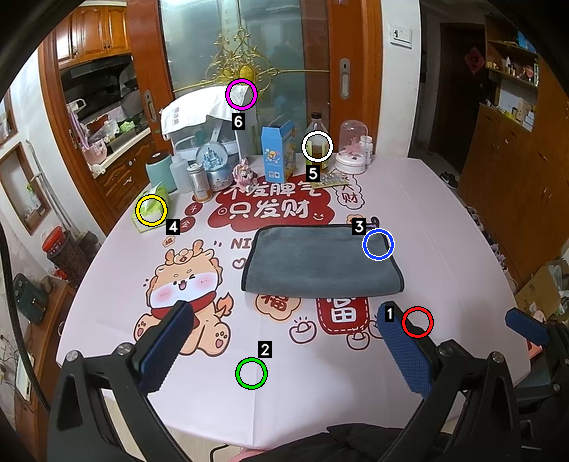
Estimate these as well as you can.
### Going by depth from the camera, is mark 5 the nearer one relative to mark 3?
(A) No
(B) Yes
A

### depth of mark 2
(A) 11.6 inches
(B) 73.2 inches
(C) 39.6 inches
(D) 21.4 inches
A

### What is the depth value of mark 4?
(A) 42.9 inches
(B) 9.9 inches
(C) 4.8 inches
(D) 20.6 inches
D

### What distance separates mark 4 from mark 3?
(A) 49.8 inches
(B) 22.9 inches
B

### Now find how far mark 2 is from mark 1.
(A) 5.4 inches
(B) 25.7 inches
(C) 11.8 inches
C

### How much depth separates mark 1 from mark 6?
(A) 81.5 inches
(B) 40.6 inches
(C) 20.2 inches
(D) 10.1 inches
D

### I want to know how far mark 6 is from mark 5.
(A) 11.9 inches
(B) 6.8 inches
A

